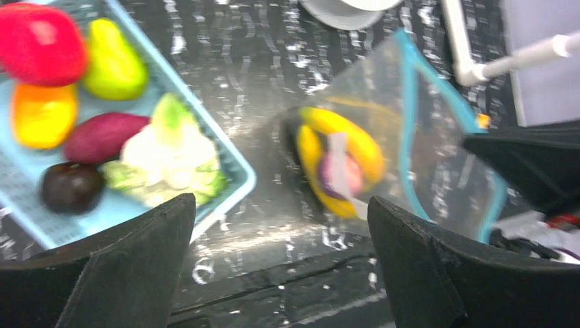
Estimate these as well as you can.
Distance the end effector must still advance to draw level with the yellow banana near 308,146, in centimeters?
Approximately 21.6 cm.
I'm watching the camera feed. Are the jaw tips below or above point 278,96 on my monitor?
The jaw tips appear below point 278,96 in the photo.
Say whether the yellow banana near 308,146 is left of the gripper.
No
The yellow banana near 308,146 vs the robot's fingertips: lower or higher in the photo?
The yellow banana near 308,146 is higher in the photo.
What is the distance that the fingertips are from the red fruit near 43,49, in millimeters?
278 mm away.
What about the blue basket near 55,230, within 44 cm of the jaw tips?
Yes
